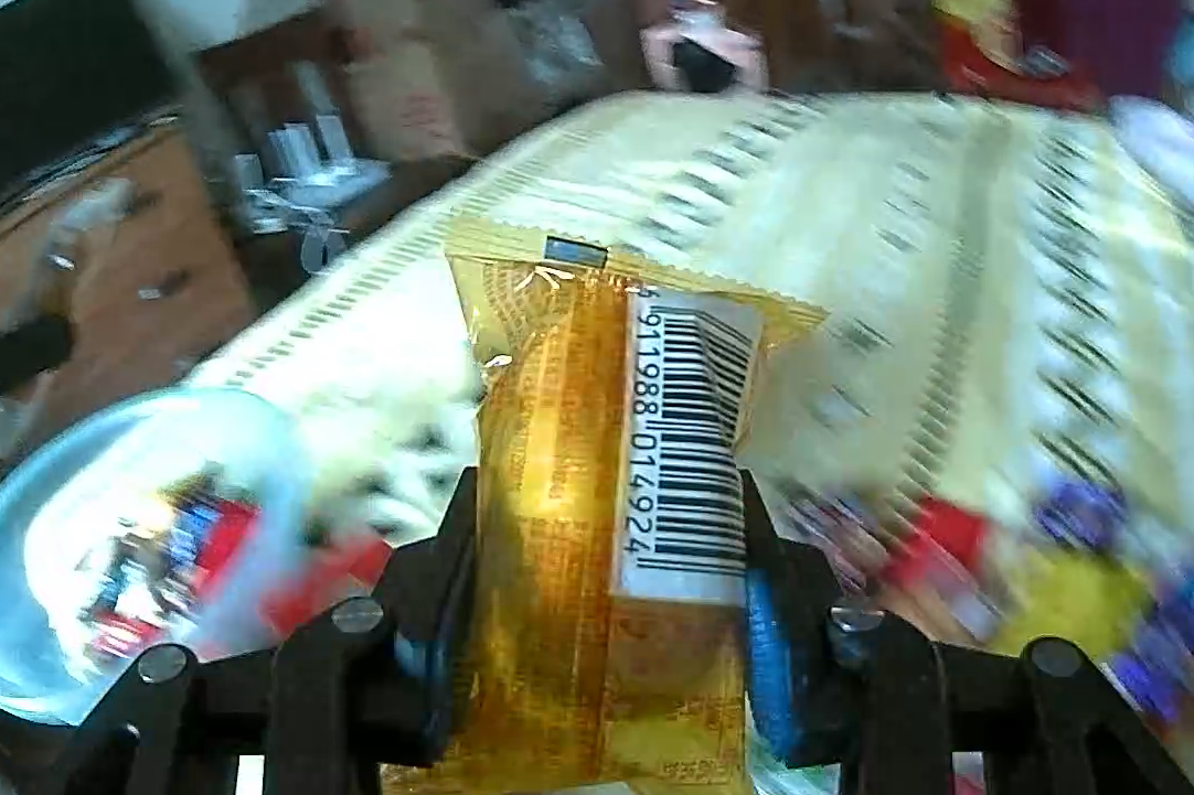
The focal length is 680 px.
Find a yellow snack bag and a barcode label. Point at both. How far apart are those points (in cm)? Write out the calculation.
Yellow snack bag: pixel (621, 365), depth ≈ 11.8 cm
Barcode label: pixel (682, 549), depth ≈ 10.0 cm
Offset in the image plane ≈ 2.9 cm
Depth offset = 11.8 - 10.0 = 1.8 cm
Distance = sqrt(offset in the image plane^2 + depth offset^2) = sqrt(2.9^2 + 1.8^2) = 3.4 cm
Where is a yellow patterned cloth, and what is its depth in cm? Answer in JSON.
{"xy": [1001, 276], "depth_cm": 65.1}
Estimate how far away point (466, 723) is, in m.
0.088
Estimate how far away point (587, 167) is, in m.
1.102
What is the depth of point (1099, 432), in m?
0.448
